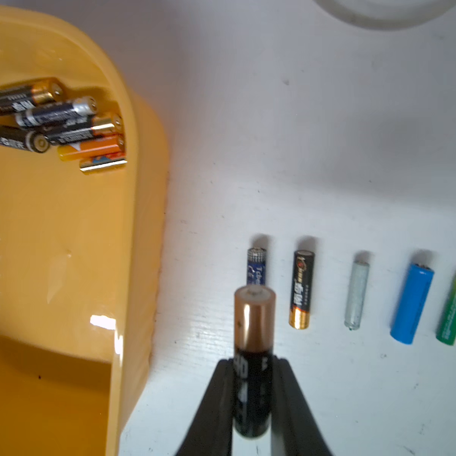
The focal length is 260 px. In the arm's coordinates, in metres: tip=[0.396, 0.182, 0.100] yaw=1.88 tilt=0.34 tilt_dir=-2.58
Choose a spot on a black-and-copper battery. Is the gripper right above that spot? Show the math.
Black-and-copper battery: pixel (255, 298)
Going straight down, the gripper lands at: (250, 372)
Error right in the image ≈ 0.003 m
Error up in the image ≈ 0.032 m
Image right, in the arm's axes = (cos(yaw), sin(yaw)) = (cos(1.88), sin(1.88)) = (-0.304, 0.953)
Image up, in the arm's axes = (-sin(yaw), cos(yaw)) = (-0.953, -0.304)
Move = error right × image right + error up × image up = 0.003 × (-0.304, 0.953) + 0.032 × (-0.953, -0.304) = (-0.031, -0.007) m
Goal = tip + move = (0.396, 0.182) + (-0.031, -0.007) = (0.365, 0.175) m
Length of the move = √((-0.031)² + (-0.007)²) = 0.032 m
Lined up (within 0.02 m)? 0.032 ≥ 0.02, so no
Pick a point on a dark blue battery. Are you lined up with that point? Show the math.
Dark blue battery: pixel (257, 254)
Going straight down, the gripper lands at: (250, 372)
Error right in the image ≈ -0.002 m
Error up in the image ≈ 0.024 m
Image right, in the arm's axes = (cos(yaw), sin(yaw)) = (cos(1.88), sin(1.88)) = (-0.304, 0.953)
Image up, in the arm's axes = (-sin(yaw), cos(yaw)) = (-0.953, -0.304)
Move = error right × image right + error up × image up = -0.002 × (-0.304, 0.953) + 0.024 × (-0.953, -0.304) = (-0.022, -0.009) m
Goal = tip + move = (0.396, 0.182) + (-0.022, -0.009) = (0.374, 0.173) m
Length of the move = √((-0.022)² + (-0.009)²) = 0.024 m
Lined up (within 0.02 m)? 0.024 ≥ 0.02, so no
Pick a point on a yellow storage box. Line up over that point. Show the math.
Yellow storage box: pixel (22, 246)
Going straight down, the gripper lands at: (250, 372)
Error right in the image ≈ -0.179 m
Error up in the image ≈ 0.024 m
Image right, in the arm's axes = (cos(yaw), sin(yaw)) = (cos(1.88), sin(1.88)) = (-0.304, 0.953)
Image up, in the arm's axes = (-sin(yaw), cos(yaw)) = (-0.953, -0.304)
Move = error right × image right + error up × image up = -0.179 × (-0.304, 0.953) + 0.024 × (-0.953, -0.304) = (0.032, -0.178) m
Goal = tip + move = (0.396, 0.182) + (0.032, -0.178) = (0.428, 0.004) m
Length of the move = √(0.032² + (-0.178)²) = 0.181 m
Already lined up (within 0.02 m)? 0.181 ≥ 0.02, so no
